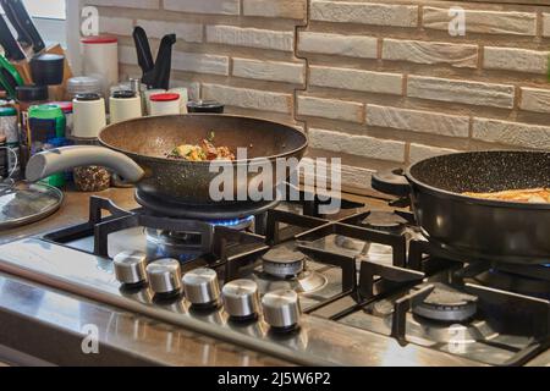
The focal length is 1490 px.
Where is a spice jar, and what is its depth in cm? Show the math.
Position in the image: (47, 135)
Edges: (43, 105), (55, 186)
Size in pixels = √((55 - 43)² + (186 - 105)²) = 82 px
Actual size ≈ 13.3 cm
Depth = focal length · actual size / size in pixels = 1490 · 13.3 / 82 = 241.7 cm
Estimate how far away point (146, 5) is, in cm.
263.3
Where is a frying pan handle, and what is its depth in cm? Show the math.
Position in the image: (82, 159)
Edges: (28, 161), (142, 169)
Size in pixels = √((142 - 28)² + (169 - 161)²) = 114 px
Actual size ≈ 15.0 cm
Depth = focal length · actual size / size in pixels = 1490 · 15.0 / 114 = 196.1 cm
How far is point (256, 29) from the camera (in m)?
2.487
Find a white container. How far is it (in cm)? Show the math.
Position in the image: (102, 60)
Edges: (95, 37), (108, 95)
Size in pixels = √((108 - 95)² + (95 - 37)²) = 59 px
Actual size ≈ 10.7 cm
Depth = focal length · actual size / size in pixels = 1490 · 10.7 / 59 = 270.2 cm
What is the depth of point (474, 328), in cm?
183.2
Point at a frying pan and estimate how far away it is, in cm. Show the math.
Position in the image: (175, 175)
Edges: (28, 163), (307, 143)
Size in pixels = √((307 - 28)² + (163 - 143)²) = 280 px
Actual size ≈ 41.5 cm
Depth = focal length · actual size / size in pixels = 1490 · 41.5 / 280 = 220.8 cm
